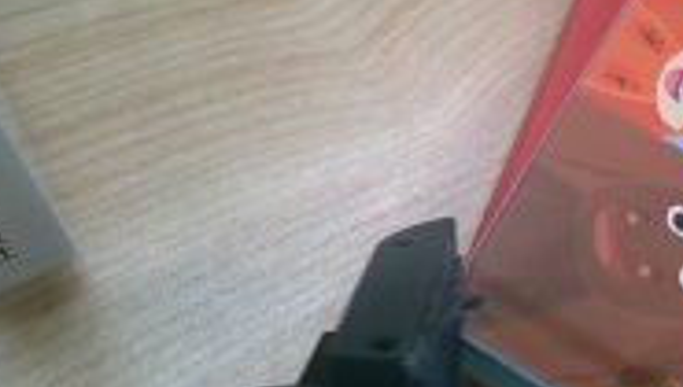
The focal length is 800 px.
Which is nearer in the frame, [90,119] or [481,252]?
[481,252]

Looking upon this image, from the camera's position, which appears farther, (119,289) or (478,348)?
(119,289)

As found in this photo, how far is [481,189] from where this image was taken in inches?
5.59

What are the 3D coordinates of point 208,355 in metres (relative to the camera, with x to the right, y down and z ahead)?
(-0.019, 0.024, 0.123)

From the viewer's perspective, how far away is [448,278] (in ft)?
0.294

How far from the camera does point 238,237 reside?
0.433ft

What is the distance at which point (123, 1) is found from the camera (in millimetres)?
149

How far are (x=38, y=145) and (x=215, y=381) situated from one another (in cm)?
4.5

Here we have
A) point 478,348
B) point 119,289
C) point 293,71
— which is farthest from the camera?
point 293,71

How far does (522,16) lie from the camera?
0.530 ft

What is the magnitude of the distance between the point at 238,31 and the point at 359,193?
3.6 centimetres

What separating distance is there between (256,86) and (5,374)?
0.059 metres

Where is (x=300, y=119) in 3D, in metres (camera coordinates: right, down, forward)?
(-0.006, -0.012, 0.143)

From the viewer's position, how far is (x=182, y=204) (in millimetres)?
133

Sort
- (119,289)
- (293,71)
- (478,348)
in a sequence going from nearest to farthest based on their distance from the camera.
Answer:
(478,348) < (119,289) < (293,71)

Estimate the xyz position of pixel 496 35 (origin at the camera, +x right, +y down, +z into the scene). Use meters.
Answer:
(0.031, -0.031, 0.158)

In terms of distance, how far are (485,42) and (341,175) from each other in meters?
0.042

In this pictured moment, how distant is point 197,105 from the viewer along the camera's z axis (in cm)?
14.2

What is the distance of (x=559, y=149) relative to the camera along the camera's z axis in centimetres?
12.0

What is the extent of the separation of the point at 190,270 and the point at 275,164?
0.023 meters

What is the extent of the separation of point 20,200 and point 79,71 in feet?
0.147

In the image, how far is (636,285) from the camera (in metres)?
0.110

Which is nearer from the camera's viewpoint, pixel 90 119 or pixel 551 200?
pixel 551 200
